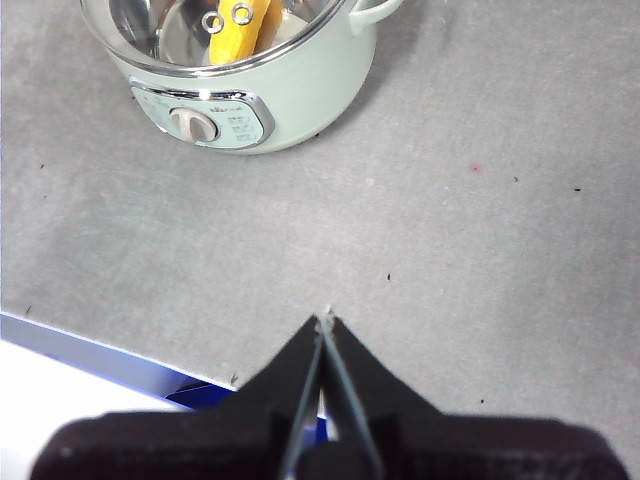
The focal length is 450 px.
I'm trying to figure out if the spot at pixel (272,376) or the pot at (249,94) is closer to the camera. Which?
The spot at pixel (272,376).
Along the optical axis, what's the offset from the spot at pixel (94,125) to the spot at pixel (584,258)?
-0.114 meters.
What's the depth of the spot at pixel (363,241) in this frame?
0.418 meters.
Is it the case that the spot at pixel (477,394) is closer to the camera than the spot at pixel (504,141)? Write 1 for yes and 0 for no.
1
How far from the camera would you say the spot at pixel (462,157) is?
0.431 meters.
